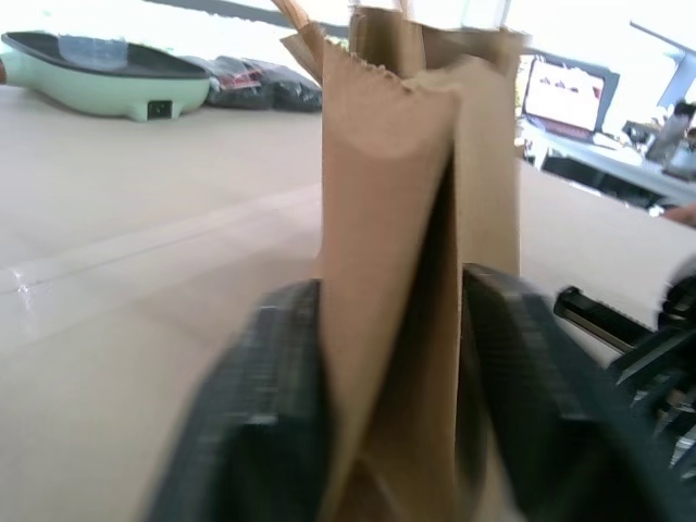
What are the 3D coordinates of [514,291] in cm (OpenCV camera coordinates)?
(2.9, 0.6, 7.3)

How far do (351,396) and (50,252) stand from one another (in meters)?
0.23

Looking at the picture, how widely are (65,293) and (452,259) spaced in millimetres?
201

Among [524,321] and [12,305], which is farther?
[12,305]

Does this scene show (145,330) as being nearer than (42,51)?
Yes

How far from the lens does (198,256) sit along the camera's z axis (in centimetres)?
25.5

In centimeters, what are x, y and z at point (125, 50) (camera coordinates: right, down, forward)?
(-27.5, -25.7, 52.4)

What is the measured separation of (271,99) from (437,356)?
0.60 m

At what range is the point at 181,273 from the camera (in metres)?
0.24

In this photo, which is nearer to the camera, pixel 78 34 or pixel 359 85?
pixel 359 85

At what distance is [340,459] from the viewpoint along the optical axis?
0.07 m

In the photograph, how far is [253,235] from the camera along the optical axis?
0.29 m

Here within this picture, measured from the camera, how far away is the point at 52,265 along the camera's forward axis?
0.715ft

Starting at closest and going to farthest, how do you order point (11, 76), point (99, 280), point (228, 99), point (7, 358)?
point (7, 358), point (99, 280), point (11, 76), point (228, 99)

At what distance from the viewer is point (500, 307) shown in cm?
7.2

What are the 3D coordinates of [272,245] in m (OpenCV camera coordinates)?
(-0.051, -0.009, 0.287)

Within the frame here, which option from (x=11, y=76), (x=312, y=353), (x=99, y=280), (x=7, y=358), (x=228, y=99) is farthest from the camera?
(x=228, y=99)

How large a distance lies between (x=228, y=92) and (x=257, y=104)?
2.06 inches

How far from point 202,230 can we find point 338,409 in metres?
0.24

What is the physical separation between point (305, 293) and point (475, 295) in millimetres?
31

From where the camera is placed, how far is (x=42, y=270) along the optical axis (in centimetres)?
21.4

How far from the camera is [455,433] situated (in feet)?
0.25

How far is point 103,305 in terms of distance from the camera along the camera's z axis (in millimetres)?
201
